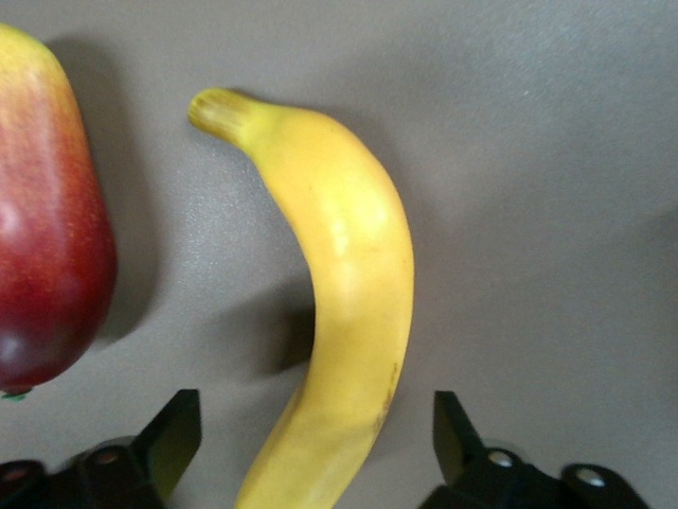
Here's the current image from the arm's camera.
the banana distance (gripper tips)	6.6 cm.
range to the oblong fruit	12.6 cm.
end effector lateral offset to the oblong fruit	8.1 cm to the left.
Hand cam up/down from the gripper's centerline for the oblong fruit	Up.
